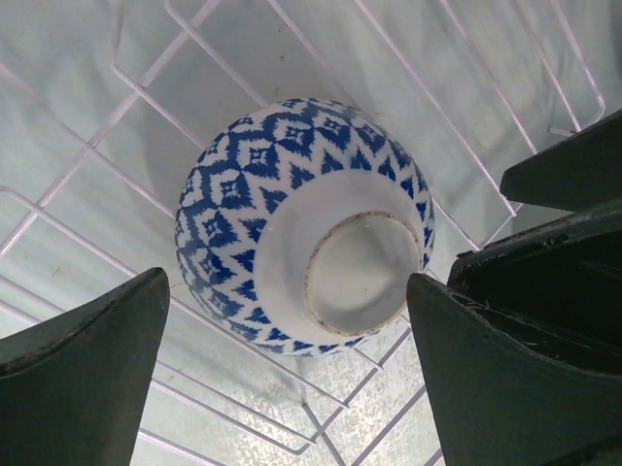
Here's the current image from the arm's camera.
**Estimate the camera's range to point (497, 347). In centimeters, please.**
8.7 centimeters.

**In this picture, how far from the camera is point (96, 182), in centimeters?**
18.1 centimeters.

**Point (380, 199) or point (292, 91), which one's closer?**
Point (380, 199).

**Who's farther from the camera here, point (335, 162) or point (198, 307)?**
Point (198, 307).

**what depth is point (376, 305) at
In centimeters, please.**
15.0 centimeters.

**I need the actual distance from point (376, 305) to point (380, 199), not the on-screen one. In centimeters, please.**
3.8 centimeters.

**Please estimate how far point (497, 347) lies from point (96, 182). In centimeters, please.**
16.9 centimeters.

